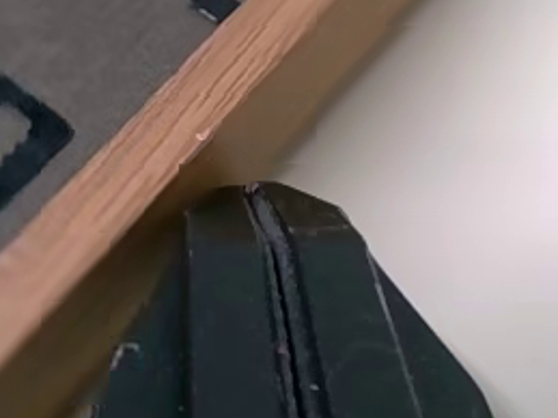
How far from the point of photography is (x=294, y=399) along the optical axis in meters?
0.065

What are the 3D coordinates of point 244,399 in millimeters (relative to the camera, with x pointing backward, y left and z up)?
(-64, 3, -14)

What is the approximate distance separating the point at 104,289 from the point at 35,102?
0.081 ft

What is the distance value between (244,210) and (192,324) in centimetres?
1.6

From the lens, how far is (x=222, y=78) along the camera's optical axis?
0.313 feet

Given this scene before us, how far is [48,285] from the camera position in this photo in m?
0.084

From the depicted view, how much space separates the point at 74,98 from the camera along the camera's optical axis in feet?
0.323

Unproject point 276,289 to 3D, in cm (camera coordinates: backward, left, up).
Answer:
(-7.2, 0.0, -0.7)

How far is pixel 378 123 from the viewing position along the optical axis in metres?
0.125

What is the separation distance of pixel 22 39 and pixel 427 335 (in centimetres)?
6.4

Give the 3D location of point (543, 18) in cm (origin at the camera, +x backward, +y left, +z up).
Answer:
(-13.2, -4.0, 2.9)

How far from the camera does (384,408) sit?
6.5 cm

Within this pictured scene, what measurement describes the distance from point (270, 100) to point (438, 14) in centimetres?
4.6

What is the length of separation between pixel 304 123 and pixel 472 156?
23mm

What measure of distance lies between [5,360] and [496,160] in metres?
0.072

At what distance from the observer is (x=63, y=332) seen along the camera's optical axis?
8.7 cm

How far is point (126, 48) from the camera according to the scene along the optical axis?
10.4cm

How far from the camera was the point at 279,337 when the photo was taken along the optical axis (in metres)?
0.069
